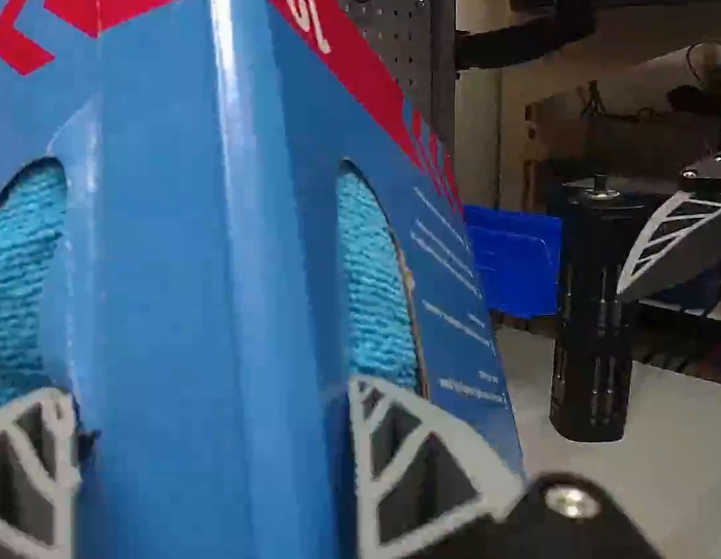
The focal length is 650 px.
Q1. The spot at (100, 272) is how far from the camera?
A1. 10.6 centimeters

Q2. Estimate the camera's range to the spot at (237, 143).
A2. 10.2 centimeters

Q3. Check whether the distance from the camera to the spot at (339, 192) is below 8 centimeters. (Y/N)
A3. N

Q4. So how far is the spot at (646, 16) from the spot at (30, 462)?
A4. 96.7 centimeters

